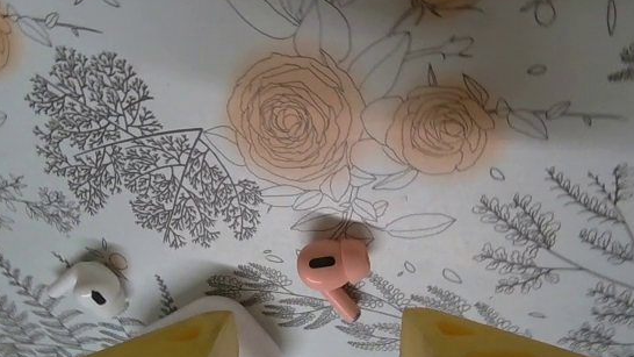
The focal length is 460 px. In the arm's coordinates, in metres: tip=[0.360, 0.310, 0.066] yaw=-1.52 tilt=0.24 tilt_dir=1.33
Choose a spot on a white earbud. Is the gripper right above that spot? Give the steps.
White earbud: pixel (88, 286)
Where the gripper would land: (354, 212)
Offset right in the picture ≈ -0.091 m
Offset up in the picture ≈ -0.031 m
Picture right, in the arm's axes = (cos(yaw), sin(yaw)) = (cos(-1.52), sin(-1.52)) = (0.051, -0.999)
Picture up, in the arm's axes = (-sin(yaw), cos(yaw)) = (0.999, 0.051)
Move = offset right * picture right + offset up * picture up = -0.091 * (0.051, -0.999) + (-0.031) * (0.999, 0.051) = (-0.036, 0.089) m
Target = tip + move = (0.360, 0.310) + (-0.036, 0.089) = (0.324, 0.399) m
Distance to move = sqrt((-0.036)^2 + 0.089^2) = 0.096 m
Lined up (within 0.02 m)? 0.096 >= 0.02, so no
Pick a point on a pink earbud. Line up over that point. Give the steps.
Pink earbud: pixel (332, 266)
Where the gripper would land: (354, 212)
Offset right in the picture ≈ -0.005 m
Offset up in the picture ≈ -0.013 m
Picture right, in the arm's axes = (cos(yaw), sin(yaw)) = (cos(-1.52), sin(-1.52)) = (0.051, -0.999)
Picture up, in the arm's axes = (-sin(yaw), cos(yaw)) = (0.999, 0.051)
Move = offset right * picture right + offset up * picture up = -0.005 * (0.051, -0.999) + (-0.013) * (0.999, 0.051) = (-0.013, 0.004) m
Target = tip + move = (0.360, 0.310) + (-0.013, 0.004) = (0.347, 0.314) m
Distance to move = sqrt((-0.013)^2 + 0.004^2) = 0.014 m
Lined up before the move (within 0.02 m)? 0.014 < 0.02, so yes
